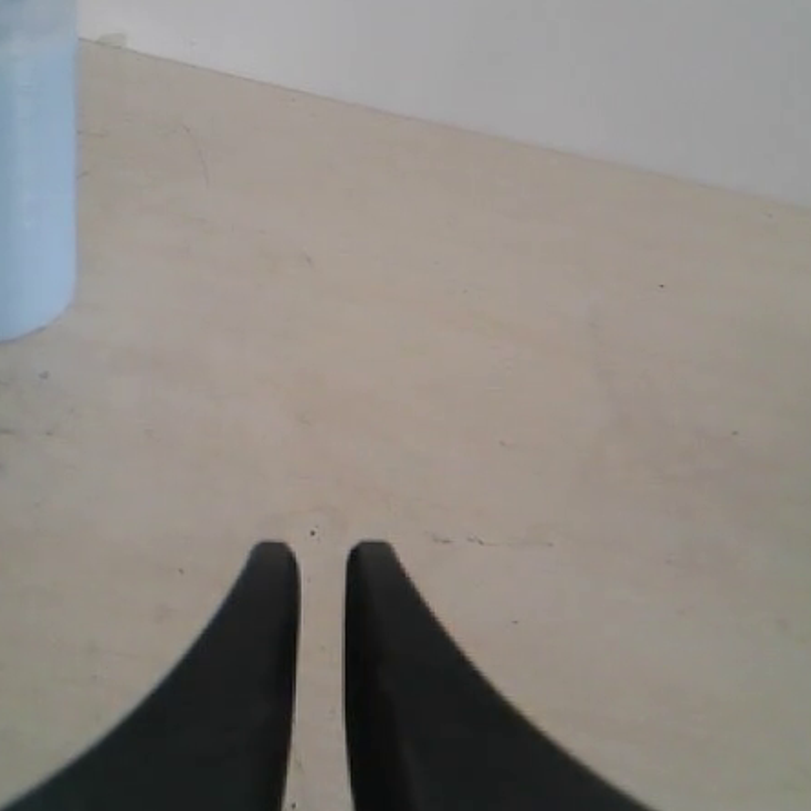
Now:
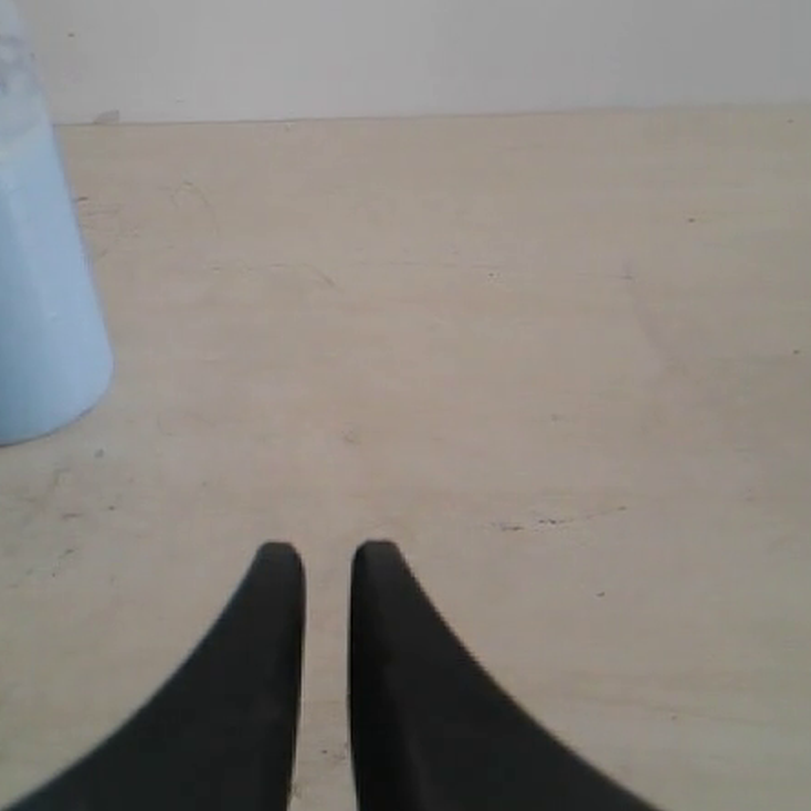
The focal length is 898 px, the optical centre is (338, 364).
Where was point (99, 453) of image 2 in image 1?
[45, 375]
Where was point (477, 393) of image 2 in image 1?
[433, 403]
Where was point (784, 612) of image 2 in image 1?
[682, 676]
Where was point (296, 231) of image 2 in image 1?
[285, 201]
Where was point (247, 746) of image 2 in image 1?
on the gripper
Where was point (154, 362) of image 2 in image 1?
[118, 297]
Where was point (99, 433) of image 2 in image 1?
[49, 355]
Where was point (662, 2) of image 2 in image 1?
[682, 71]
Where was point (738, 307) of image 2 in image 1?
[692, 379]
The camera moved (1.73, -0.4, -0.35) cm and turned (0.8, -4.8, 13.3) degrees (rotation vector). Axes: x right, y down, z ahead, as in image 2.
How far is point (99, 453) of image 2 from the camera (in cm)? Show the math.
Match in image 1: (45, 375)
Lens distortion: small
With the camera's turn undone = (45, 375) rotated by (-0.8, 4.8, -13.3) degrees = (137, 444)
Shift in x = 137 - 99 = 38 px
Pixels from centre = 137 - 338 = -201 px
Depth = (focal length * move right - pixels from centre * move ahead) / shift = (898 * 1.73 - (-201) * (-0.35)) / 38 = (1553.54 - 70.35) / 38 = 1483.19 / 38 = 39.0 cm
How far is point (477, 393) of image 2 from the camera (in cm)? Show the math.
Match in image 1: (433, 403)
Lens distortion: small
With the camera's turn undone = (433, 403) rotated by (-0.8, 4.8, -13.3) degrees = (517, 384)
Shift in x = 517 - 477 = 40 px
Pixels from centre = 517 - 338 = 179 px
Depth = (focal length * move right - pixels from centre * move ahead) / shift = (898 * 1.73 - 179 * (-0.35)) / 40 = (1553.54 - (-62.65)) / 40 = 1616.19 / 40 = 40.4 cm
